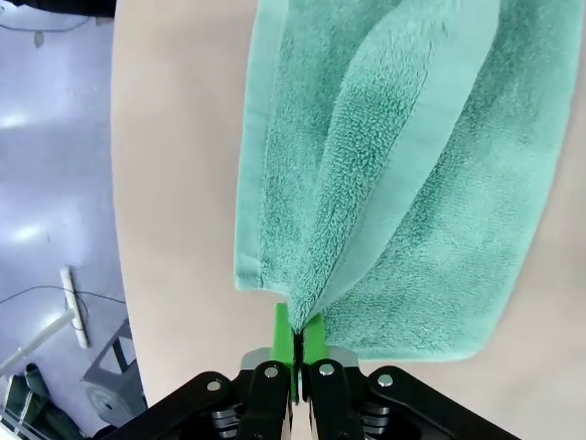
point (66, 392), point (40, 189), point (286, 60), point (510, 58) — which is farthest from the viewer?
point (66, 392)

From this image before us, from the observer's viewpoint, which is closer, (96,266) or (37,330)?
(96,266)

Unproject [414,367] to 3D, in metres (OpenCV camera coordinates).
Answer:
(0.083, 0.100, 0.227)

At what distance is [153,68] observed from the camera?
21.0 centimetres

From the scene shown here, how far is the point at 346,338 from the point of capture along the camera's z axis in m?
0.207

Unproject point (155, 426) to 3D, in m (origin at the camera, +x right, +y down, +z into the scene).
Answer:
(-0.036, 0.054, 0.080)

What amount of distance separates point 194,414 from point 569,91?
0.731ft

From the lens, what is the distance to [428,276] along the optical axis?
0.636 feet

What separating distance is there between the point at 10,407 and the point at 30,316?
91.2cm

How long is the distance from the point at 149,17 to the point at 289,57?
10.2 cm

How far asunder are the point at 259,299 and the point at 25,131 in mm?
1811

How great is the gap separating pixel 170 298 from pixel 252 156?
0.131 metres

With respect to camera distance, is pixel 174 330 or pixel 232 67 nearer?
pixel 232 67

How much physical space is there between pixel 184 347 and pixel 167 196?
0.127 meters

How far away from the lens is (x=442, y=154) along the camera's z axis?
0.554 feet

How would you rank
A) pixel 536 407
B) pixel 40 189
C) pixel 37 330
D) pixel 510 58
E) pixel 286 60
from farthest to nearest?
pixel 37 330
pixel 40 189
pixel 536 407
pixel 286 60
pixel 510 58

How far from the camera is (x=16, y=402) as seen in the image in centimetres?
195.8

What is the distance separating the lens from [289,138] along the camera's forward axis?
199 millimetres

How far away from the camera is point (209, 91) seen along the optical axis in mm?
205

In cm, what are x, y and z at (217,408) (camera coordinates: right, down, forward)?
(-2.1, 5.3, 9.2)

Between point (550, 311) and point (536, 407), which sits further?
point (536, 407)

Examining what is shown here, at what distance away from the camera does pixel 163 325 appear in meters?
0.277

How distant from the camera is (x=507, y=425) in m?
0.225
